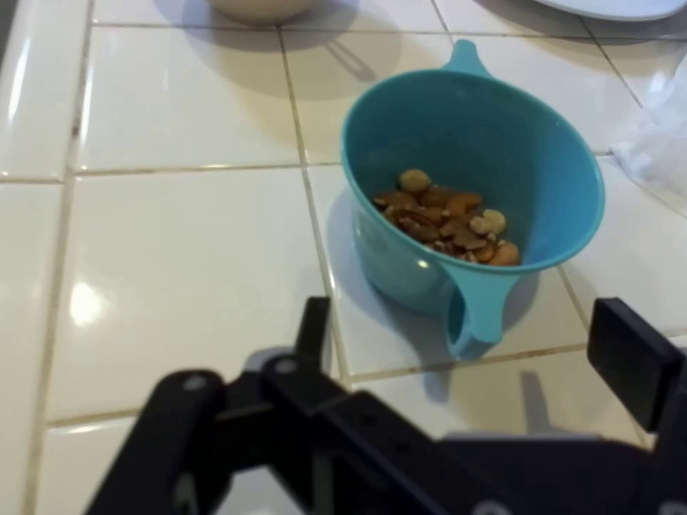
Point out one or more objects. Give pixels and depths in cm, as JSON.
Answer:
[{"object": "blue cup", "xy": [502, 161], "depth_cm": 22.6}]

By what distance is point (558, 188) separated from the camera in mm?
204

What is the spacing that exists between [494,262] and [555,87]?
0.567ft

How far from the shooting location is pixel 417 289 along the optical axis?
0.193 metres

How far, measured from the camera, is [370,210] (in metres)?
0.165

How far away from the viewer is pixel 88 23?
0.966 feet

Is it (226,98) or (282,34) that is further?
(282,34)

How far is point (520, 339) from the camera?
0.217m

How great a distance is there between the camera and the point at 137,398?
18.4cm

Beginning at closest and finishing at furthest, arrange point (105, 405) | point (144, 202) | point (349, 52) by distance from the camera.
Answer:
point (105, 405), point (144, 202), point (349, 52)

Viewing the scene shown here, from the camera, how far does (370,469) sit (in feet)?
0.269

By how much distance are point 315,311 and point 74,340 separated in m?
0.101

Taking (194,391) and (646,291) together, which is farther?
(646,291)

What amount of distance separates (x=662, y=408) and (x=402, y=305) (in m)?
0.109

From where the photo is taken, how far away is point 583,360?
8.46 inches

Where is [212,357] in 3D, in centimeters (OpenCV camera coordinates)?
(-4.8, 3.7, 19.6)

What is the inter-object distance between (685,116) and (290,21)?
0.236m

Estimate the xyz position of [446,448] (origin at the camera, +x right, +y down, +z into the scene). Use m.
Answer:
(0.017, 0.031, 0.084)
